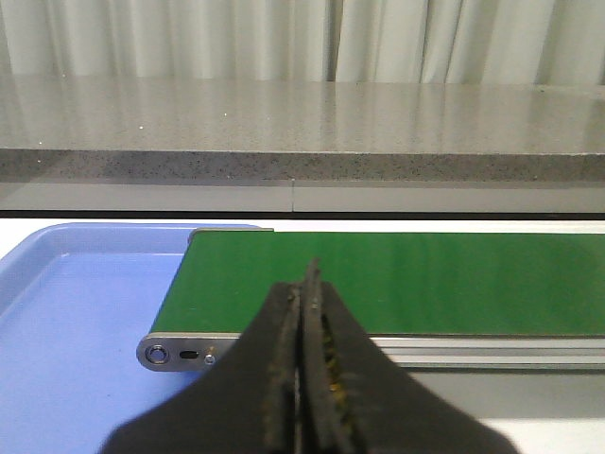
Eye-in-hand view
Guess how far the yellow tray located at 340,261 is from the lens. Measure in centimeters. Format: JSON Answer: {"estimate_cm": null}
